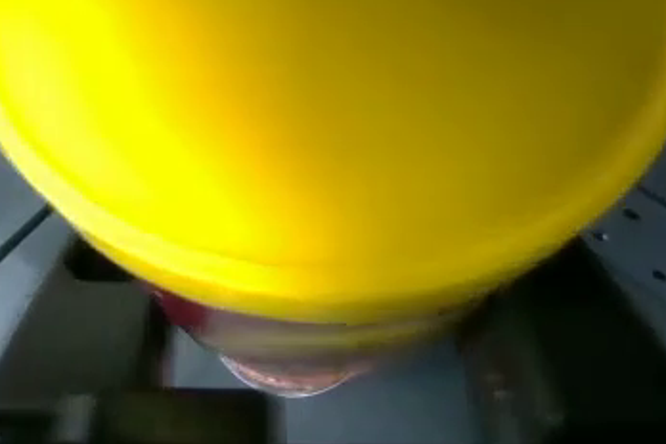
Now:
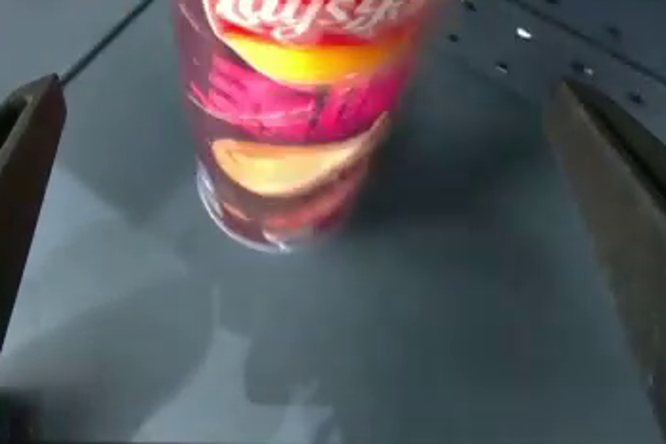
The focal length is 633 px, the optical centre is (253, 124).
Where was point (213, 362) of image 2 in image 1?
out of view
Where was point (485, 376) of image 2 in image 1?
out of view
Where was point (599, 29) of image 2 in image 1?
out of view
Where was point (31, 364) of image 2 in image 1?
out of view
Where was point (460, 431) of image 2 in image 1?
out of view
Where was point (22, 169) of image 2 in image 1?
on the gripper
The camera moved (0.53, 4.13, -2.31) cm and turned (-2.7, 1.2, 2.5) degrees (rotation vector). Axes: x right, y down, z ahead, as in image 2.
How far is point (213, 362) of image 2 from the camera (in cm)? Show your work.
Same point in image 1: out of view, so can't triangulate
Depth ≈ 24.3 cm
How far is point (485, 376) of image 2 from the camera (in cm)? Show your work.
Same point in image 1: out of view, so can't triangulate
Depth ≈ 24.1 cm
